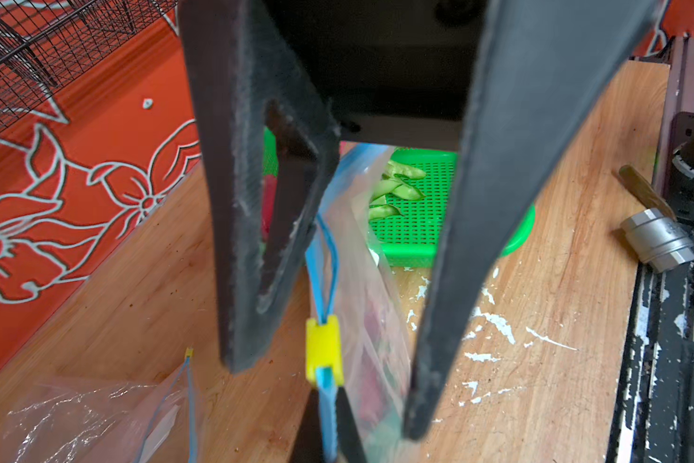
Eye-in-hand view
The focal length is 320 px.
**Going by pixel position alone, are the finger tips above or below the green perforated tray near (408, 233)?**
below

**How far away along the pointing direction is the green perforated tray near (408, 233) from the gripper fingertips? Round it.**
34 centimetres

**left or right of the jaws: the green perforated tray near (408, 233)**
right

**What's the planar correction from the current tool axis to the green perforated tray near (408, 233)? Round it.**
12 centimetres right, 13 centimetres down

